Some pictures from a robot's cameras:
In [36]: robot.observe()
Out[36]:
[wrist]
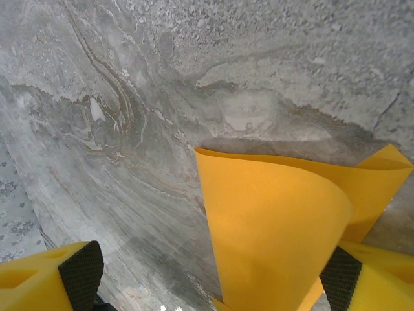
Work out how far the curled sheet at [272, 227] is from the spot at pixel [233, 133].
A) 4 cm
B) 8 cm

A)

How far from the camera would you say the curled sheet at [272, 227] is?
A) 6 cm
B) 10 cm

B)

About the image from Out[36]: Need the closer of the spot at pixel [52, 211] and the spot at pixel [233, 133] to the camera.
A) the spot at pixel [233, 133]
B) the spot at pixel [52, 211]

A)

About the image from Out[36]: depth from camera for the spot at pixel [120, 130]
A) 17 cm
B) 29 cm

A)

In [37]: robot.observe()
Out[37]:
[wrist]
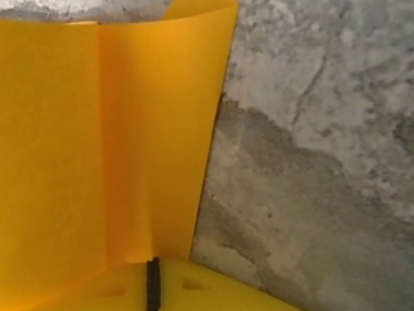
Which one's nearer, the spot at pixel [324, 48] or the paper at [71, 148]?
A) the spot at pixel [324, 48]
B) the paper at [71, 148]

A)

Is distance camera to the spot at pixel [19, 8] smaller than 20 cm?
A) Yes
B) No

A)

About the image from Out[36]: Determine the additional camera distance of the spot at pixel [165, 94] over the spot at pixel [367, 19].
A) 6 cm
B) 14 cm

A)

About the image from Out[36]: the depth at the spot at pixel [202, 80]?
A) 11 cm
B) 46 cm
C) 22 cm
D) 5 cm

A)

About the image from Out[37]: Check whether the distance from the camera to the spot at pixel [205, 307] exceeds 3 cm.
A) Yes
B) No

A)

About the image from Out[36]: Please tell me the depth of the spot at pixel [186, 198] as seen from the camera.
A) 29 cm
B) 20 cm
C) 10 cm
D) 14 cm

D)

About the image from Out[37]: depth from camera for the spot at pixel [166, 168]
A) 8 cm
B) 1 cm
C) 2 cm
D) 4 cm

A)

